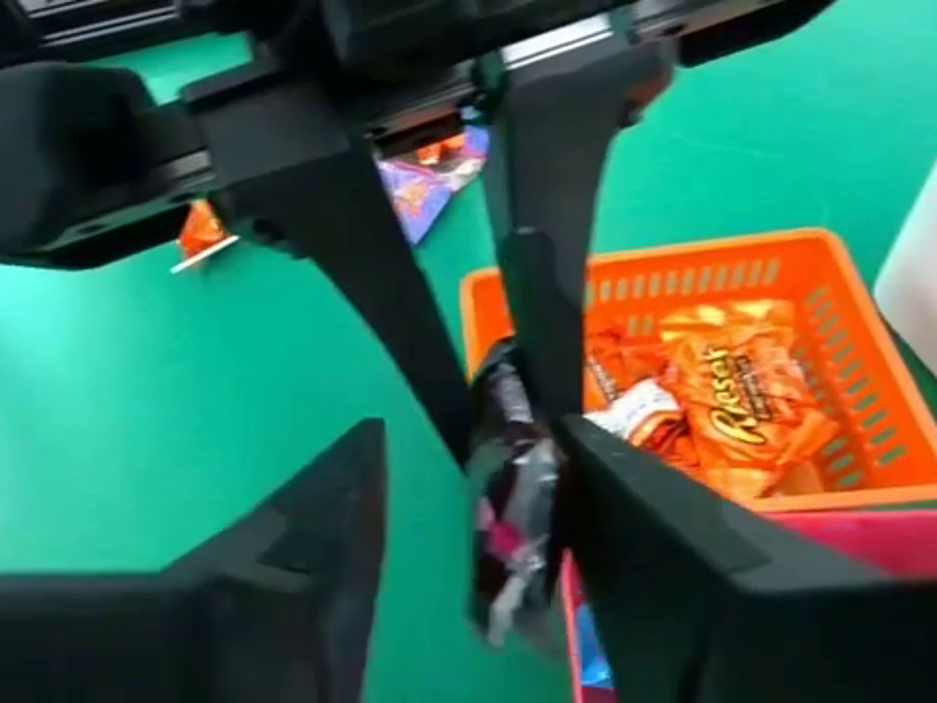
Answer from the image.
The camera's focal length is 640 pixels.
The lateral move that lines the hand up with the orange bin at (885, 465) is 159 mm to the right.
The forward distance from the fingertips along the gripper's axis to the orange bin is 100 mm.
